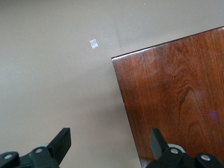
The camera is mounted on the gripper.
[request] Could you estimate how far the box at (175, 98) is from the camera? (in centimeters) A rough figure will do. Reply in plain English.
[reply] From where the picture was taken, the box at (175, 98) is about 32 cm away.
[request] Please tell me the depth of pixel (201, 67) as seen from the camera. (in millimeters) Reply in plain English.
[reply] Relative to the camera, pixel (201, 67) sits at a depth of 307 mm.
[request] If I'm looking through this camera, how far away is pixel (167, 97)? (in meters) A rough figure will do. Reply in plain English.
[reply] Relative to the camera, pixel (167, 97) sits at a depth of 0.32 m.
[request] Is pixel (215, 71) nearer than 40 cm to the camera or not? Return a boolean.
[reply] True
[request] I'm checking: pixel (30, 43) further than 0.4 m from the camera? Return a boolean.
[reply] True
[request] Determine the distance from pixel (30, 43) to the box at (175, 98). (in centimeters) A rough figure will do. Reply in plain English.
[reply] The distance of pixel (30, 43) from the box at (175, 98) is about 54 cm.
